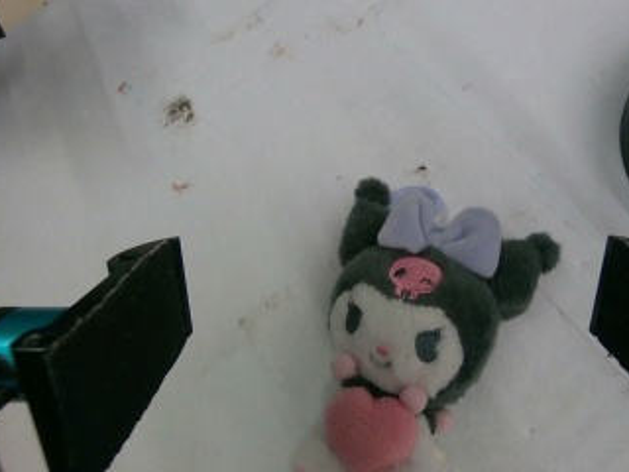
Which of the small plush doll at (413,345) and the spot at (156,400) is at the greater distance from the camera?
Options: the small plush doll at (413,345) | the spot at (156,400)
Answer: the spot at (156,400)
How far apart are the small plush doll at (413,345) and the spot at (596,28) in real space, point to point?
Options: 30.1 cm | 21.3 cm
Answer: 21.3 cm
The spot at (626,294) vs the spot at (171,441), which is nearer the lens?
Options: the spot at (171,441) | the spot at (626,294)
Answer: the spot at (626,294)
Camera distance of the spot at (596,28)?
Options: 22.5 cm | 11.8 cm
Answer: 22.5 cm
camera distance: the spot at (181,115) less than the spot at (297,183)?
Options: Yes | No
Answer: No
